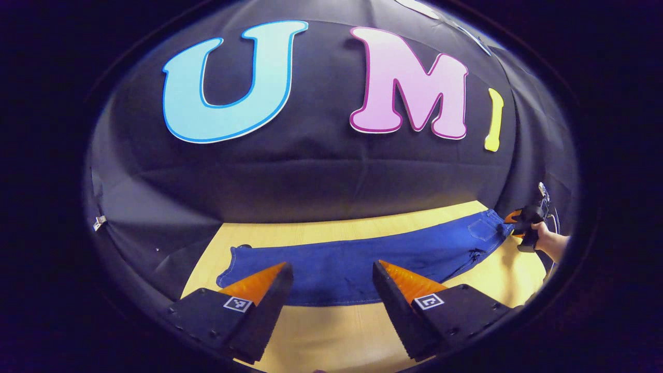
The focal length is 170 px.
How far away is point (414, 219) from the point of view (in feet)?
1.59

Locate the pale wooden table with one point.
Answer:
[331,331]

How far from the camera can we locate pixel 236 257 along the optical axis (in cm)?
34.3

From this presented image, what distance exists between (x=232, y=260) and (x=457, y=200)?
0.79 m

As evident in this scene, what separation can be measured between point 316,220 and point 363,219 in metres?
0.14

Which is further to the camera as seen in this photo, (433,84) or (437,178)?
(437,178)

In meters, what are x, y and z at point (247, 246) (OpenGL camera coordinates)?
(-0.227, -0.174, -0.384)

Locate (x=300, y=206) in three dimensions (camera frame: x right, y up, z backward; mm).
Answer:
(-80, -49, -420)

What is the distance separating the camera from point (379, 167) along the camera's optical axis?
0.37 metres

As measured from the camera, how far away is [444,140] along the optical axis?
1.102 feet

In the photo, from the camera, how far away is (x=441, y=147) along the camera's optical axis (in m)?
0.35

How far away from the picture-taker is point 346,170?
363 mm

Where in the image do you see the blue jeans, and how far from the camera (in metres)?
[362, 264], 0.345 metres

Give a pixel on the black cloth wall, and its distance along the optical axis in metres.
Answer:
(311, 181), 0.370 metres

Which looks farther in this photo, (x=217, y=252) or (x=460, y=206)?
(x=460, y=206)

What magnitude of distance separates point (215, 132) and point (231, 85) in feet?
0.35

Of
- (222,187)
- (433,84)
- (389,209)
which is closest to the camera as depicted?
(433,84)

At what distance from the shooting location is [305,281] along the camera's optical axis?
306mm

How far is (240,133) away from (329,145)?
17.7 centimetres

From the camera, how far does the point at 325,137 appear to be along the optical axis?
0.30m
